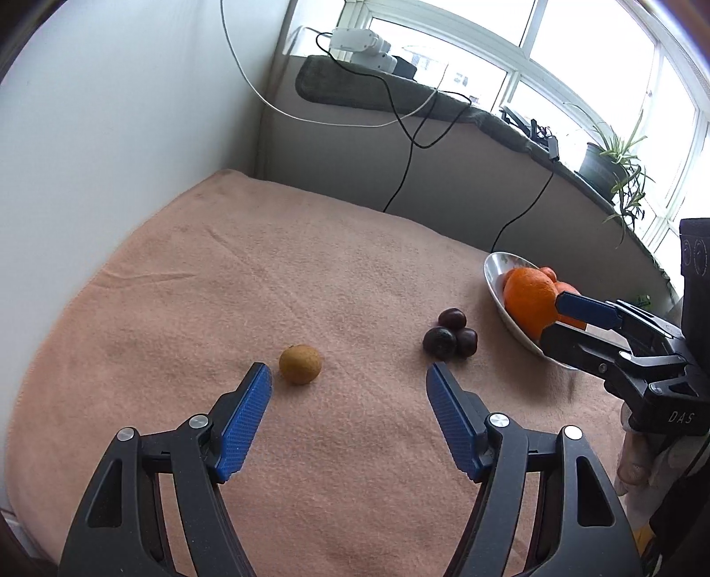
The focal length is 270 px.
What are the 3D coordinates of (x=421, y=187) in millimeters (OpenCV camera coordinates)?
(121, -183, 460)

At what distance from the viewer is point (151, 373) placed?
0.13m

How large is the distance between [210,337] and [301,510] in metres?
0.12

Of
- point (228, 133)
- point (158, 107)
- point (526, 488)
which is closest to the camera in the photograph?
point (526, 488)

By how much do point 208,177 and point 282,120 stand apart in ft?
0.63

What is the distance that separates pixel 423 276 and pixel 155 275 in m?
0.26

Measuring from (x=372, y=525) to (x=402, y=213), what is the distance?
480 mm

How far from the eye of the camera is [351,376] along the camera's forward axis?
178 millimetres

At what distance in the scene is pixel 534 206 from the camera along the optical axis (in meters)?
0.45

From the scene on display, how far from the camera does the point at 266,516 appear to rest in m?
0.10

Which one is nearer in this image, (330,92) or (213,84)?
(213,84)

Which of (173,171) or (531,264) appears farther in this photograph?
(531,264)

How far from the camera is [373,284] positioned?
0.25 metres

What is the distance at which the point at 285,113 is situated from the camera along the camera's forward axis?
0.40 meters

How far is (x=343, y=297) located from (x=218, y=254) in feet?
0.39

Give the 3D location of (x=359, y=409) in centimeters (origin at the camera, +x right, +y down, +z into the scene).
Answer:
(0.3, 7.6, 16.0)

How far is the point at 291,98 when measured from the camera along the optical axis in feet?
1.24

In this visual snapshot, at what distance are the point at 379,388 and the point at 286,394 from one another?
2.46 inches

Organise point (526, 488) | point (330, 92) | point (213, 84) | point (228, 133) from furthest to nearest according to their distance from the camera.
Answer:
point (330, 92)
point (228, 133)
point (213, 84)
point (526, 488)

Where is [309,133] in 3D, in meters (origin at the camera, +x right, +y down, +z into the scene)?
(-0.079, -0.274, 0.421)

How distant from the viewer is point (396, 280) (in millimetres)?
264

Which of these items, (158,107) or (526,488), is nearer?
(526,488)

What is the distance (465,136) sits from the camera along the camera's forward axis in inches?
15.36
